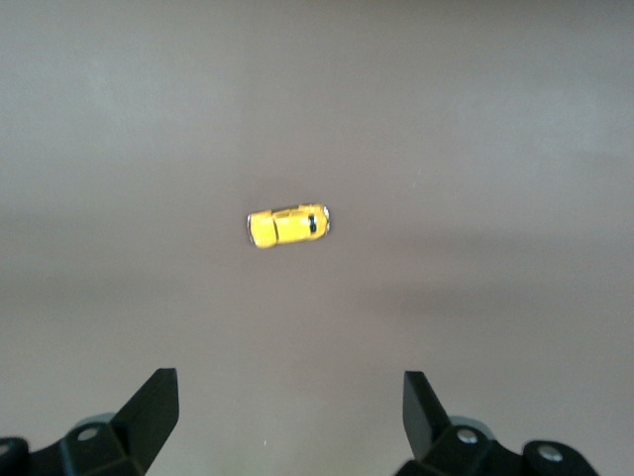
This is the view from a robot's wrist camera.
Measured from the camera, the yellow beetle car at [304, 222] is 51 cm away.
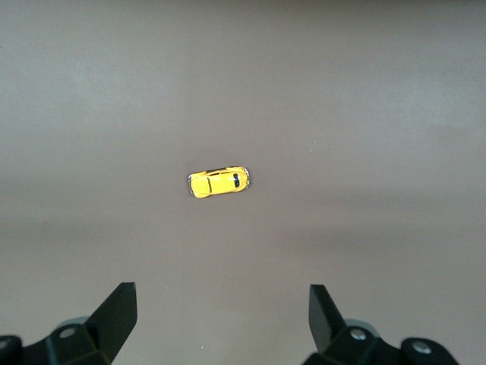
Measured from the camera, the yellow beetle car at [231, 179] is 53 cm away.
